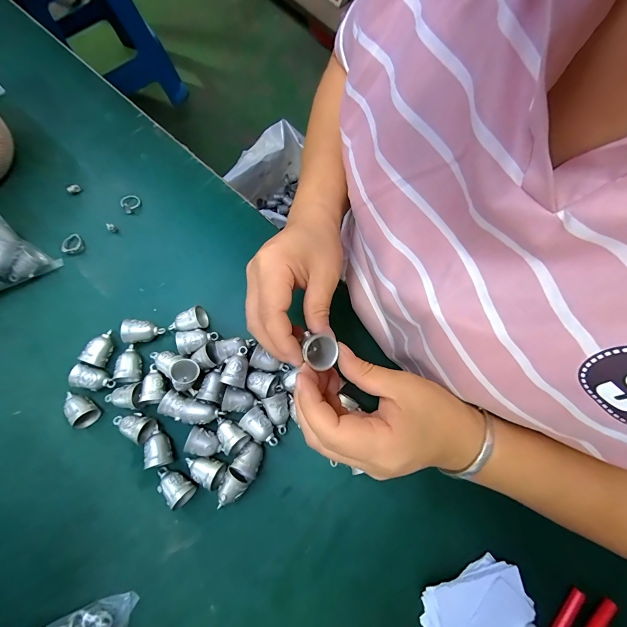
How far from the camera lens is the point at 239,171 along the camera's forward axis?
679mm

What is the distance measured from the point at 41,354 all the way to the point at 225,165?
116.4 cm

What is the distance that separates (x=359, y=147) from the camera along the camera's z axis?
0.791ft

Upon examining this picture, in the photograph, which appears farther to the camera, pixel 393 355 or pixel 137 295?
pixel 137 295

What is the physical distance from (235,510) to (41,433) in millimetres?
206

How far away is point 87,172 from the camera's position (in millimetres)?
378

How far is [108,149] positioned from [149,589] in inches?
18.40

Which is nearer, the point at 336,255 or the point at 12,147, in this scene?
the point at 336,255

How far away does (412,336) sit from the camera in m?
0.25

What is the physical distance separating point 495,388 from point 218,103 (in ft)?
4.74

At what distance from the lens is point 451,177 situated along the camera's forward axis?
0.630 feet

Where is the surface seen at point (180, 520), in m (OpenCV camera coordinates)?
(-0.122, 0.189, 0.291)

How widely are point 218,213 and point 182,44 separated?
123.2 cm

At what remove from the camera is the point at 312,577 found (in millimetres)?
277

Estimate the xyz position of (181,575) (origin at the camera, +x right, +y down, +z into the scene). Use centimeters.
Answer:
(-11.6, 23.1, 28.1)

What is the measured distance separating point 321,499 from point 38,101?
1.916 ft

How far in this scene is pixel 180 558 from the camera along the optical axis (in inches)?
11.18

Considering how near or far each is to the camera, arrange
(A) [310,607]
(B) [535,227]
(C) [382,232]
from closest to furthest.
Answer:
(B) [535,227] → (C) [382,232] → (A) [310,607]

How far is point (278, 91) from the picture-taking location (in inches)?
49.39

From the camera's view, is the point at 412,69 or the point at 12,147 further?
the point at 12,147

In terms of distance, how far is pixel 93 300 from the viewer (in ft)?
1.13

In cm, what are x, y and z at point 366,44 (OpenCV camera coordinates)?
(3.4, -17.4, 20.6)

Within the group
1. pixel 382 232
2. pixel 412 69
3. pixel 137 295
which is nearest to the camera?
pixel 412 69
